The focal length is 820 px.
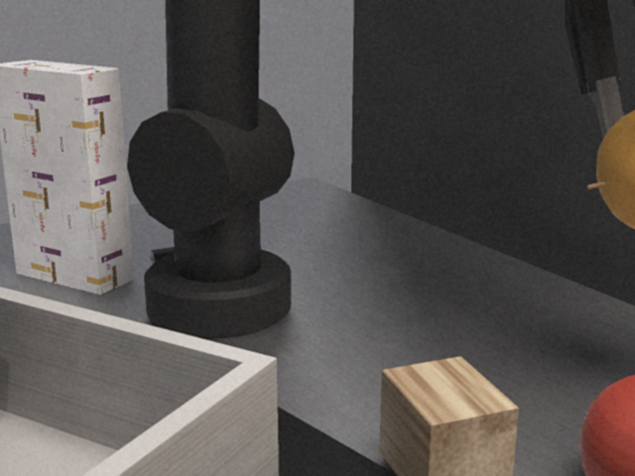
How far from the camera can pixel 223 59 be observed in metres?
0.542

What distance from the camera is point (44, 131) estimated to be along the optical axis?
641 mm

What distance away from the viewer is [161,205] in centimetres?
57.1

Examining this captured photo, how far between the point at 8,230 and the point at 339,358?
421mm

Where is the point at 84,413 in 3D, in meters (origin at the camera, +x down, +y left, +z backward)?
(0.094, 0.124, -0.447)

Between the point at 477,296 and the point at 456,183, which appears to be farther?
the point at 456,183

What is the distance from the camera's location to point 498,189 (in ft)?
2.753

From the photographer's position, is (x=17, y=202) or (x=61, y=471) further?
(x=17, y=202)

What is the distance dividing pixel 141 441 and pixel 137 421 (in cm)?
11.4

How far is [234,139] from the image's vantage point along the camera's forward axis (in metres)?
0.552

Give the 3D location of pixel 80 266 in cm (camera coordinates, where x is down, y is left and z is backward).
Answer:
(2.2, 18.7, -66.2)

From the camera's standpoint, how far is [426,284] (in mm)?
682

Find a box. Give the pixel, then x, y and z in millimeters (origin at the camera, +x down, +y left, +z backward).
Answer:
(65,173), at (-50, 192, -641)

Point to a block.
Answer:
(445, 421)

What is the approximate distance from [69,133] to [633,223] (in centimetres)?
40.7

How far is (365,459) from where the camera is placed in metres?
0.437

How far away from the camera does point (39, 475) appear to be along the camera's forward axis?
1.383 feet

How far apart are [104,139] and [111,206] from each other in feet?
0.177

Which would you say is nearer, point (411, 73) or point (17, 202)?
point (17, 202)
